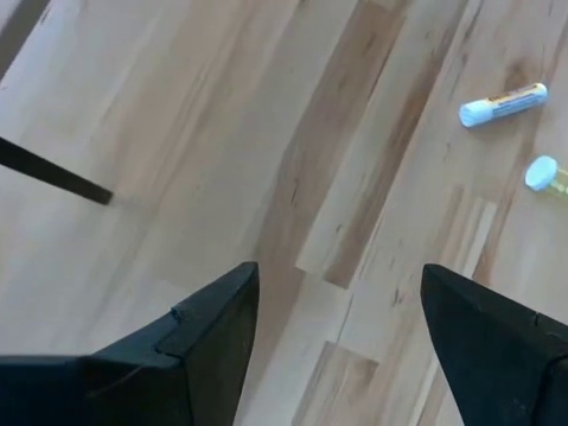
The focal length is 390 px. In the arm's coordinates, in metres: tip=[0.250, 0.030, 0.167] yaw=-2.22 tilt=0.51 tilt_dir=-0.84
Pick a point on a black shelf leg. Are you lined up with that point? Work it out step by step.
Black shelf leg: at (19, 159)
Going straight down, the gripper lands at: (301, 278)
Error right in the image ≈ -0.140 m
Error up in the image ≈ 0.056 m
Image right, in the arm's axes = (cos(yaw), sin(yaw)) = (cos(-2.22), sin(-2.22)) = (-0.605, -0.797)
Image up, in the arm's axes = (-sin(yaw), cos(yaw)) = (0.797, -0.605)
Move = error right * image right + error up * image up = -0.140 * (-0.605, -0.797) + 0.056 * (0.797, -0.605) = (0.129, 0.078) m
Goal = tip + move = (0.250, 0.030) + (0.129, 0.078) = (0.379, 0.108) m
Distance to move = sqrt(0.129^2 + 0.078^2) = 0.151 m
Lined up (within 0.02 m)? 0.151 >= 0.02, so no
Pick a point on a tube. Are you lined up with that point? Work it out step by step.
Tube: at (504, 105)
Going straight down, the gripper lands at: (301, 278)
Error right in the image ≈ 0.161 m
Error up in the image ≈ 0.136 m
Image right, in the arm's axes = (cos(yaw), sin(yaw)) = (cos(-2.22), sin(-2.22)) = (-0.605, -0.797)
Image up, in the arm's axes = (-sin(yaw), cos(yaw)) = (0.797, -0.605)
Move = error right * image right + error up * image up = 0.161 * (-0.605, -0.797) + 0.136 * (0.797, -0.605) = (0.011, -0.211) m
Goal = tip + move = (0.250, 0.030) + (0.011, -0.211) = (0.261, -0.181) m
Distance to move = sqrt(0.011^2 + (-0.211)^2) = 0.211 m
Lined up (within 0.02 m)? 0.211 >= 0.02, so no
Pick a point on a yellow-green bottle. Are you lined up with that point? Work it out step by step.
Yellow-green bottle: at (567, 180)
Going straight down, the gripper lands at: (301, 278)
Error right in the image ≈ 0.224 m
Error up in the image ≈ 0.079 m
Image right, in the arm's axes = (cos(yaw), sin(yaw)) = (cos(-2.22), sin(-2.22)) = (-0.605, -0.797)
Image up, in the arm's axes = (-sin(yaw), cos(yaw)) = (0.797, -0.605)
Move = error right * image right + error up * image up = 0.224 * (-0.605, -0.797) + 0.079 * (0.797, -0.605) = (-0.073, -0.226) m
Goal = tip + move = (0.250, 0.030) + (-0.073, -0.226) = (0.177, -0.196) m
Distance to move = sqrt((-0.073)^2 + (-0.226)^2) = 0.237 m
Lined up (within 0.02 m)? 0.237 >= 0.02, so no
